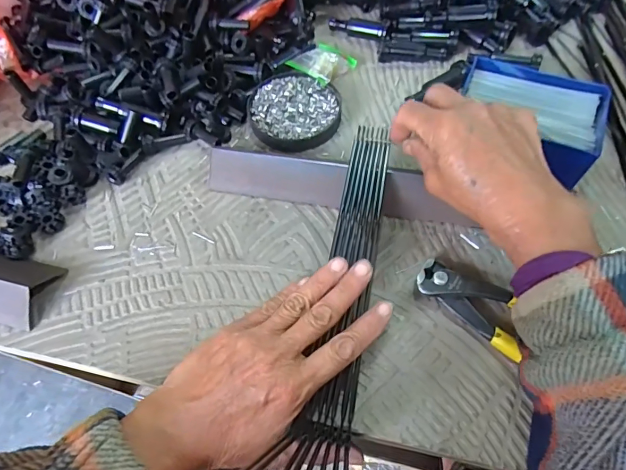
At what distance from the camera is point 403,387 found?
0.274 m

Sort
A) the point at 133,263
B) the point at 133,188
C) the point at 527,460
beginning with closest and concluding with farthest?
1. the point at 527,460
2. the point at 133,263
3. the point at 133,188

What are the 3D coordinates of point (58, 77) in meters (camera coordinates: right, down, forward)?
(-0.249, -0.154, 0.415)

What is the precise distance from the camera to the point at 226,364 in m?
0.255

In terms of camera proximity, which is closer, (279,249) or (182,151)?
(279,249)

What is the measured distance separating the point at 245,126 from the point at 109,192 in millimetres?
132

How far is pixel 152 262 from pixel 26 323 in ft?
0.305

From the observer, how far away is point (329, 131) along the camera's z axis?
0.382 meters

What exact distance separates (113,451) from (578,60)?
0.511 m

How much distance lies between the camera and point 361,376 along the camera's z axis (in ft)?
0.913

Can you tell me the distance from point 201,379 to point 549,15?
481 mm

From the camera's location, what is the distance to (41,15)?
0.398 metres

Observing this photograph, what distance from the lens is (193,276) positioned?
1.047 feet

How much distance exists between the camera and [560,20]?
445mm

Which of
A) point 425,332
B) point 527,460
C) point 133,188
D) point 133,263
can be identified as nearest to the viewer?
point 527,460

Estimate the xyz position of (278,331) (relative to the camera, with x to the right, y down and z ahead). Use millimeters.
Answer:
(-22, 61, 268)

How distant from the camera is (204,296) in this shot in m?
0.310

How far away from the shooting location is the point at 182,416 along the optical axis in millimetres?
241

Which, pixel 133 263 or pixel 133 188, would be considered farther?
pixel 133 188

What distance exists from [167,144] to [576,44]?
16.64 inches

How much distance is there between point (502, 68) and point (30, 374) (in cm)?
128.2

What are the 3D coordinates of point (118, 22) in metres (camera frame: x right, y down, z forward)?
(-0.181, -0.197, 0.394)

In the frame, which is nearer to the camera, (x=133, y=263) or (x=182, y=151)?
(x=133, y=263)
